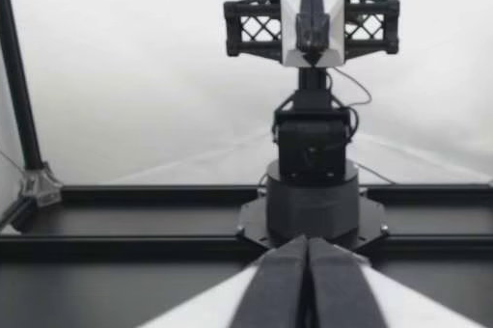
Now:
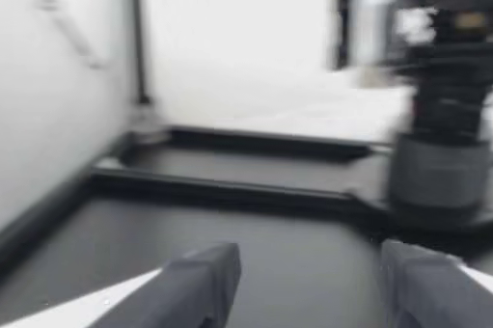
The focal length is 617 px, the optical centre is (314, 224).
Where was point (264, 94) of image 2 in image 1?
[150, 149]
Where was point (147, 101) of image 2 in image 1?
[33, 166]
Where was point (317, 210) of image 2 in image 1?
[210, 253]
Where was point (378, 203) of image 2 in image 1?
[263, 241]
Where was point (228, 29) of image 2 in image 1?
[109, 94]
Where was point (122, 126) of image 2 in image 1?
[13, 193]
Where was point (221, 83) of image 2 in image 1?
[107, 143]
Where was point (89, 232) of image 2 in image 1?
out of view
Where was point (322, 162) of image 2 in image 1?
[210, 208]
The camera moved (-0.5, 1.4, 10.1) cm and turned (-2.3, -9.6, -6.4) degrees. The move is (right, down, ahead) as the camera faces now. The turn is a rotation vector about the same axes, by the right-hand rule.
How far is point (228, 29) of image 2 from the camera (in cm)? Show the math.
In image 1: (109, 94)
Lens distortion: small
With the camera's turn undone = (109, 94) rotated by (2.3, 9.6, 6.4) degrees = (234, 58)
Disparity in y = 58 - 29 = 29 px
Pixels from centre = 58 - 224 = -166 px
Depth = (focal length * move down - pixels from centre * move ahead) / disparity = (617 * 1.4 - (-166) * 10.1) / 29 = (863.8 - (-1676.6)) / 29 = 2540.4 / 29 = 87.6 cm
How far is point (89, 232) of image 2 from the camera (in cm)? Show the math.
In image 1: out of view, so can't triangulate
Depth by eye ~ 65.1 cm
